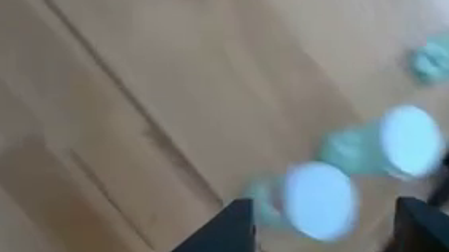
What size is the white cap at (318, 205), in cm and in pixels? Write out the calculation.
Physical size ≈ 2.6 cm
Opposite edges: (315, 238), (323, 163)
Size in the image = √((323 - 315)² + (238 - 163)²) = 75 px
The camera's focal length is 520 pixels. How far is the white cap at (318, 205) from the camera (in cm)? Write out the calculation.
Distance = focal length · physical size / size in the image = 520 · 2.6 / 75 = 18.0 cm
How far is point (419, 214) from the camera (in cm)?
9.5
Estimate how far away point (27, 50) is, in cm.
34.7
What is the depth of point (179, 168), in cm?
37.5
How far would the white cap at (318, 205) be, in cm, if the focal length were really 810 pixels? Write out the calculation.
Distance = focal length · physical size / size in the image = 810 · 2.6 / 75 = 28.1 cm
